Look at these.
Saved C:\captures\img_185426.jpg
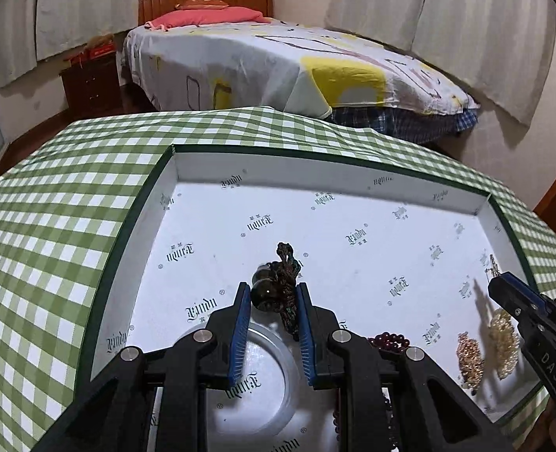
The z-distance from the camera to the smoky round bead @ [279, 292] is 115 mm.
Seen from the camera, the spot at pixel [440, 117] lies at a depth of 688 mm.
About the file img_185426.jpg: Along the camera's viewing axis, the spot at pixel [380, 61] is 575 mm out.
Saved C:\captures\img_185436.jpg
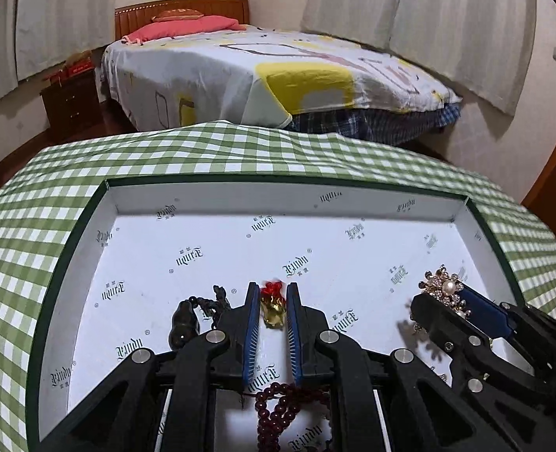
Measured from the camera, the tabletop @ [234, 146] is 260 mm away.
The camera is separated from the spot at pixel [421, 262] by 165 mm.
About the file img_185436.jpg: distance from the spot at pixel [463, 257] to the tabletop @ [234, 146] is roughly 264 mm
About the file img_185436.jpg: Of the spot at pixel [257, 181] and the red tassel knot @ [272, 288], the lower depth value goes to the red tassel knot @ [272, 288].
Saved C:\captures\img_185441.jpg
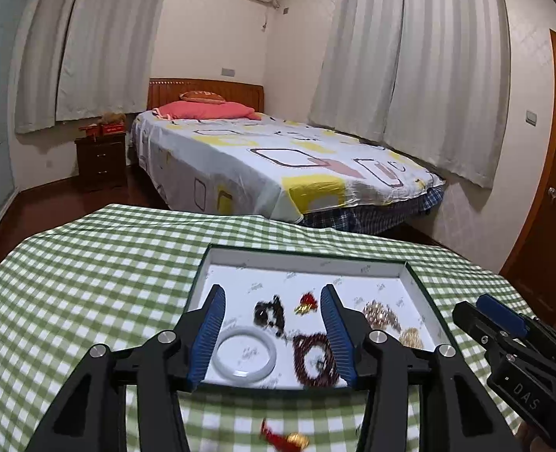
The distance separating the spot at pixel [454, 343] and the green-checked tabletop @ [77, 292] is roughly 501 mm.
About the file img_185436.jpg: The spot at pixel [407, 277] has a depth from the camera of 155 mm.
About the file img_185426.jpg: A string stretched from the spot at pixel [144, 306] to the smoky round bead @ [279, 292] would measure 79 mm.
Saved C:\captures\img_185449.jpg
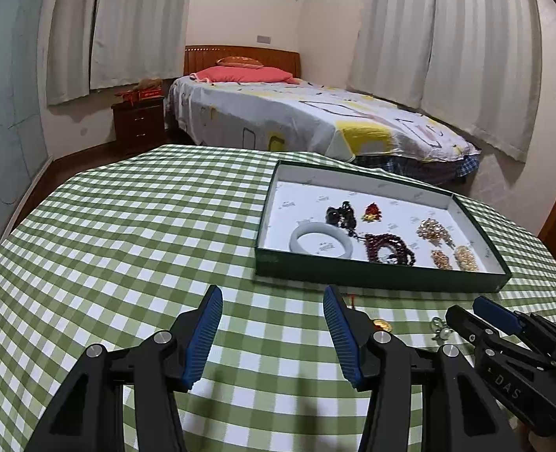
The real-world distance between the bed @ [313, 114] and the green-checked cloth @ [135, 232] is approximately 500 mm.
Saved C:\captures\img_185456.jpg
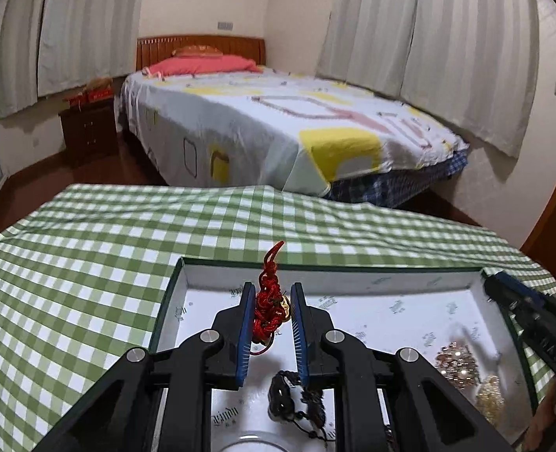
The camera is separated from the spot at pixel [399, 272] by 197 mm.
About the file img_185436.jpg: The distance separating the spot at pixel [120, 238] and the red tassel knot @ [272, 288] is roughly 118 mm.
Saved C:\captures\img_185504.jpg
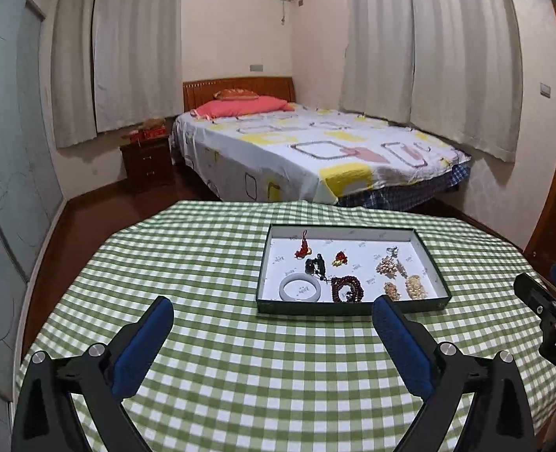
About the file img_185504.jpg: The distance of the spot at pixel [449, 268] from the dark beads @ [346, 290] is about 251 mm.
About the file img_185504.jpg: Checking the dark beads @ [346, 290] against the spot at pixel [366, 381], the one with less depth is the spot at pixel [366, 381].
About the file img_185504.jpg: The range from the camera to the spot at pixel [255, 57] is 2273 mm.
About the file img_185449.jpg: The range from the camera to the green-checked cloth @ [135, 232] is 246 mm.
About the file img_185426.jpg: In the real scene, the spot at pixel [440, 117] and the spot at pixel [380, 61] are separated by 328 mm, point to point.
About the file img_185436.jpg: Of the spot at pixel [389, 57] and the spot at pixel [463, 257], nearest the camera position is the spot at pixel [463, 257].
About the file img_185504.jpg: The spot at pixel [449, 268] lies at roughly 412 mm from the camera.
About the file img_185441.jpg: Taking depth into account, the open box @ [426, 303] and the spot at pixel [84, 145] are 2142 mm apart.
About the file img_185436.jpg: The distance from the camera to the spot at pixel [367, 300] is 142 mm.
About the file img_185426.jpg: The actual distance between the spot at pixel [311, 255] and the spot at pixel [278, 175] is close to 69 mm.
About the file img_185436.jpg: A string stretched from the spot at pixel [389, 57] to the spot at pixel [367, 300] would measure 1483 mm.
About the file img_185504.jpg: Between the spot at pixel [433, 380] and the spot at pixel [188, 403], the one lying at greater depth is the spot at pixel [188, 403].
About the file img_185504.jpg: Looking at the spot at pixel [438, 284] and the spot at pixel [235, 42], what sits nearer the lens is the spot at pixel [438, 284].
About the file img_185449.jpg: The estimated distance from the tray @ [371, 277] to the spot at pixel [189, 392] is 177 mm.
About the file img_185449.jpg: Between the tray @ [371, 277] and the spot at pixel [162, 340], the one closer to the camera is the spot at pixel [162, 340].
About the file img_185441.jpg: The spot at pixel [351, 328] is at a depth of 84 mm.
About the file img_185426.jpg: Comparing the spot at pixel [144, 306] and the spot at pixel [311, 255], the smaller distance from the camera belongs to the spot at pixel [144, 306].
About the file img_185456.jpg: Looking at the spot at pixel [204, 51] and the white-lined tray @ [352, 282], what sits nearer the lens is the white-lined tray @ [352, 282].
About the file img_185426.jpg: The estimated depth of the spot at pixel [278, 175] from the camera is 186 mm.
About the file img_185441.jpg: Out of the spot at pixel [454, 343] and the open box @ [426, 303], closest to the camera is the spot at pixel [454, 343].
